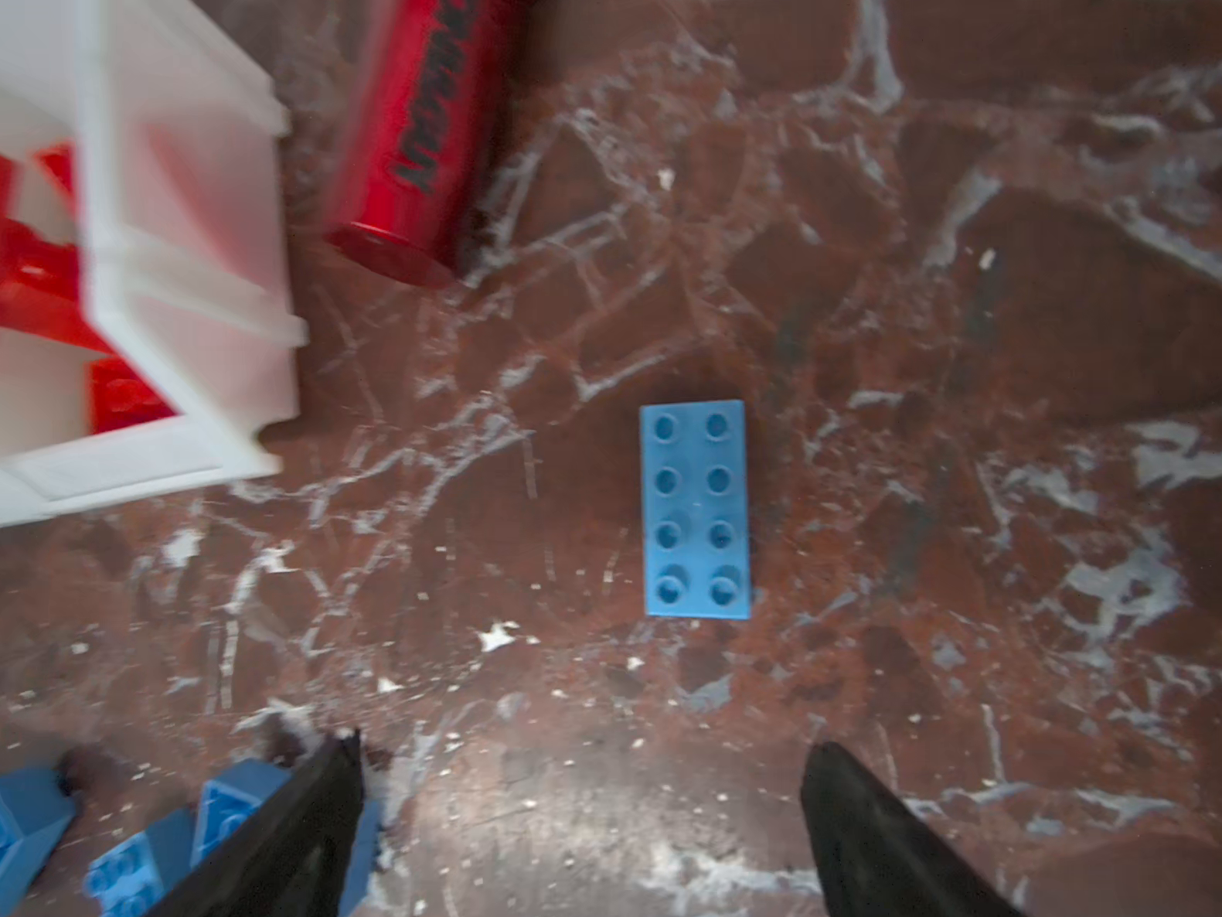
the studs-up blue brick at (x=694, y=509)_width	32 mm
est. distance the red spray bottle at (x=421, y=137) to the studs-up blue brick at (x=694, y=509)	139 mm
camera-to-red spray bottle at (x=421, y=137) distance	164 mm
